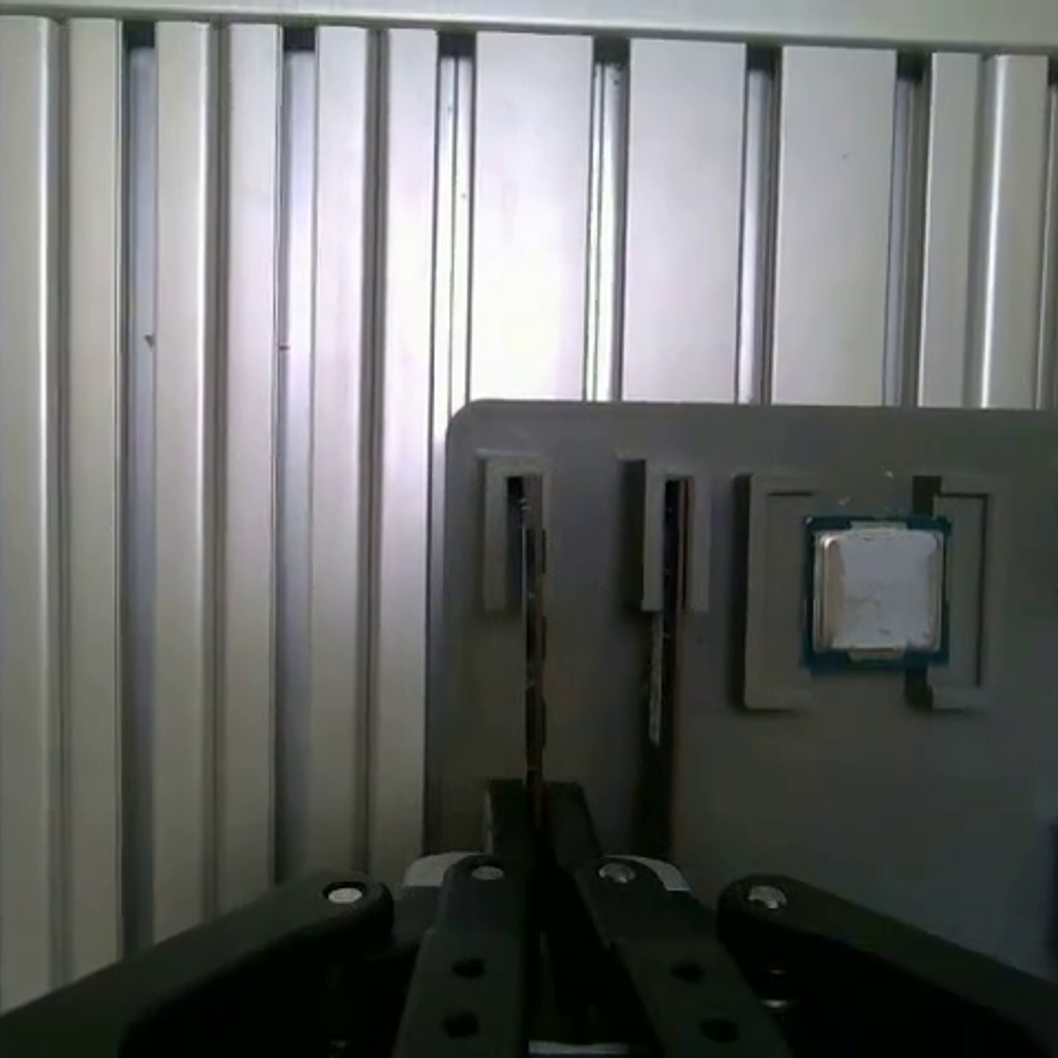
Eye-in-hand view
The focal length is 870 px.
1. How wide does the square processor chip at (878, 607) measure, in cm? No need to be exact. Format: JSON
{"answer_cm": 3}
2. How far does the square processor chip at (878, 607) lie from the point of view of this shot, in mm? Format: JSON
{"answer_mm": 207}
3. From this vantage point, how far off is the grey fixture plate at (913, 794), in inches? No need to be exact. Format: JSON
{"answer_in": 9}
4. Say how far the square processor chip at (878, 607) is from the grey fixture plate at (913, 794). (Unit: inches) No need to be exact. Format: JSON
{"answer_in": 2}
